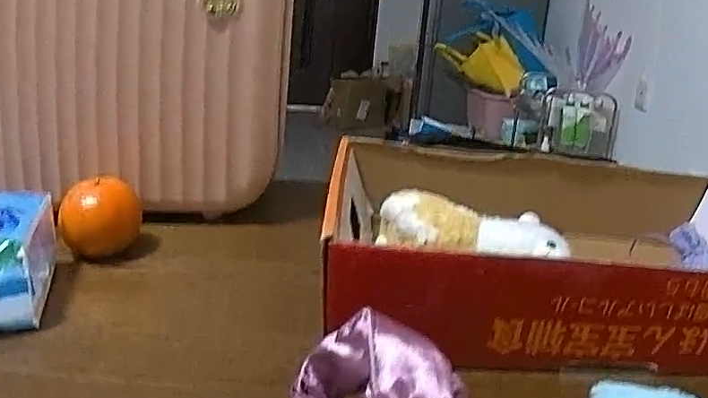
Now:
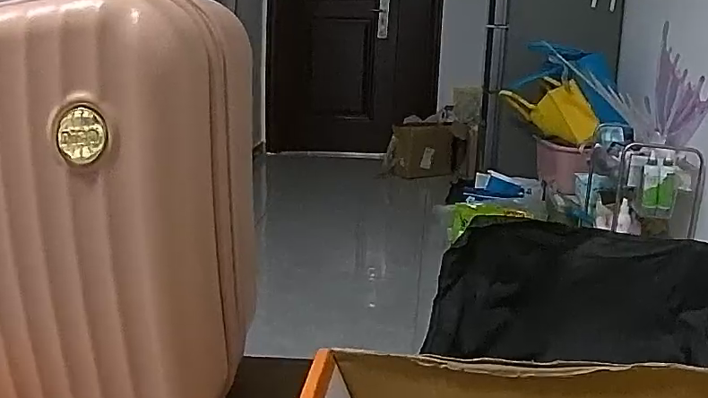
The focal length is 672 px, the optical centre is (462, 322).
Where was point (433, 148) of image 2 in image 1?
[368, 100]
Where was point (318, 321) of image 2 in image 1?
hidden
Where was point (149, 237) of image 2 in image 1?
[253, 63]
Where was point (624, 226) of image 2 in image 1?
hidden
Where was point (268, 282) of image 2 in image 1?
hidden
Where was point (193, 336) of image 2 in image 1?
[266, 129]
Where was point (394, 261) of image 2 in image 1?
hidden
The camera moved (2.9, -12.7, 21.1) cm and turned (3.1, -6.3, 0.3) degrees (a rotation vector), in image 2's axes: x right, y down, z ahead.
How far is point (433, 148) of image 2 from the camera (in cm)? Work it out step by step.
Match in image 1: (368, 100)
Lens distortion: too large to triangulate
Depth ≈ 397.0 cm
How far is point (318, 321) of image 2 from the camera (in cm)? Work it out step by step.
Match in image 1: hidden, so can't triangulate
Depth ≈ 227.1 cm
